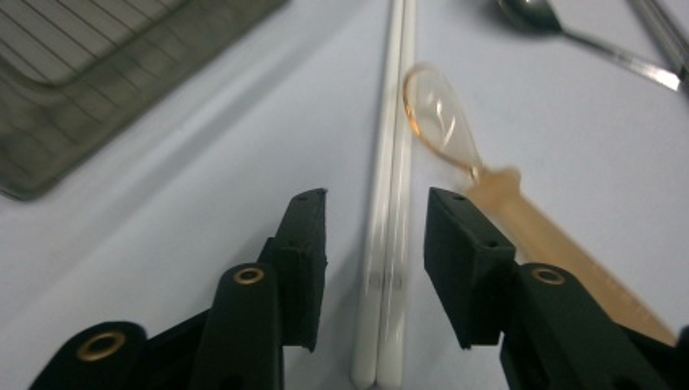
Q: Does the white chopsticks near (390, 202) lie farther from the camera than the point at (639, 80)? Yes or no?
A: no
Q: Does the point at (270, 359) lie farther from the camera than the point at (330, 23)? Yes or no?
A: no
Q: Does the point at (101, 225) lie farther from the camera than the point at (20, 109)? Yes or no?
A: yes
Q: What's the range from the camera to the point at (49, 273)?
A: 12.2 cm
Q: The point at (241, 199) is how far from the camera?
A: 13.5 cm
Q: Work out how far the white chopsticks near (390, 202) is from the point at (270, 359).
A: 9.3 cm
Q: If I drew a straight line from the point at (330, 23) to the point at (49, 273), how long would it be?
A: 15.5 cm
